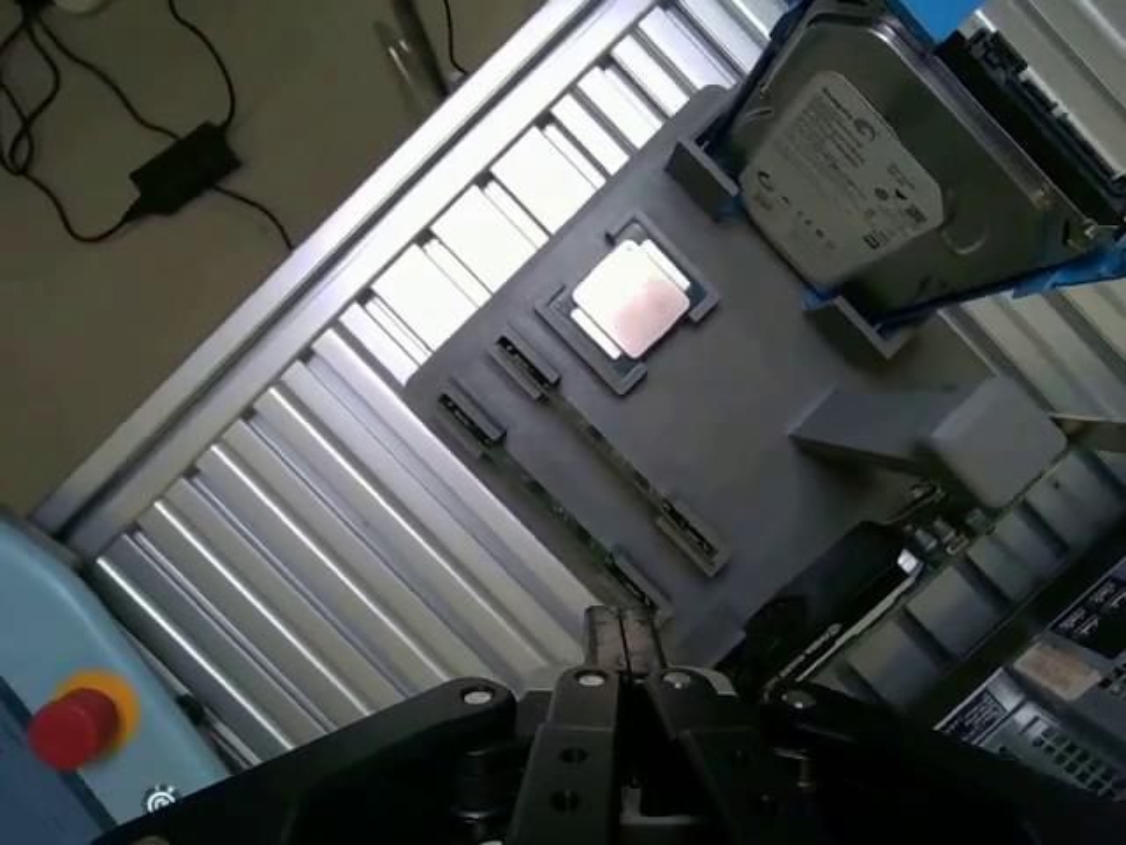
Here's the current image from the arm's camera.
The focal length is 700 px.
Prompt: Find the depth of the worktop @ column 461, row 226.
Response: 32.9 centimetres

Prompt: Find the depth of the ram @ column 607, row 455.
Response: 32.1 centimetres

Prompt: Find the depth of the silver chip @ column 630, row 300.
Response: 30.9 centimetres

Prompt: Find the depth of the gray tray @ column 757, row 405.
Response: 32.4 centimetres

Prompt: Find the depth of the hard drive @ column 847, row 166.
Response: 22.6 centimetres

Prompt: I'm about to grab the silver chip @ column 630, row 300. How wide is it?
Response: 4.2 centimetres

